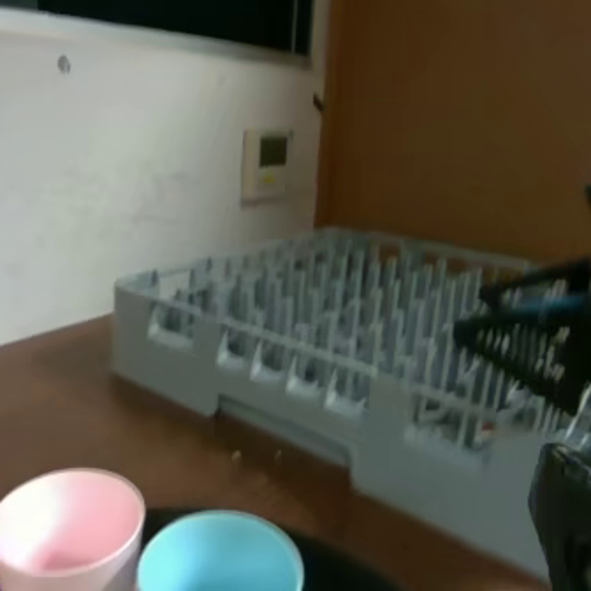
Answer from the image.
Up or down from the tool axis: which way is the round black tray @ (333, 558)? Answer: down
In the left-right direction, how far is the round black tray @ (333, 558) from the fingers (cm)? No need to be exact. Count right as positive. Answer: 5
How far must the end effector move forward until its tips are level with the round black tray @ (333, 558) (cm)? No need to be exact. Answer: 19
